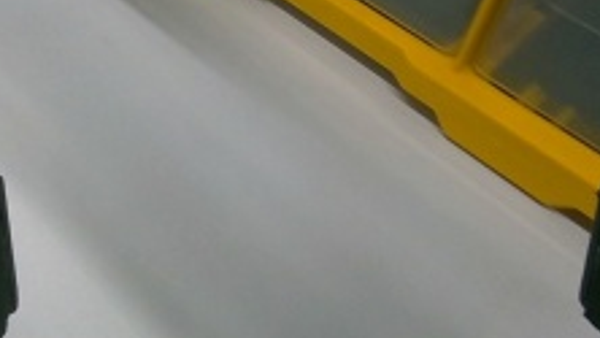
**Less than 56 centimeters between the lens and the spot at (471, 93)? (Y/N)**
Y.

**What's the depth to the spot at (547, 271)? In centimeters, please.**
Approximately 22.3 centimeters.

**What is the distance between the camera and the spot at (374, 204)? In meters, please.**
Approximately 0.230 meters.

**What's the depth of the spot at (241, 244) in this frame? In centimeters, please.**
Approximately 21.1 centimeters.

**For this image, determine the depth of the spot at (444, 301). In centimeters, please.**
Approximately 20.9 centimeters.

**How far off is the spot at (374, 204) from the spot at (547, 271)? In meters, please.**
Approximately 0.066 meters.

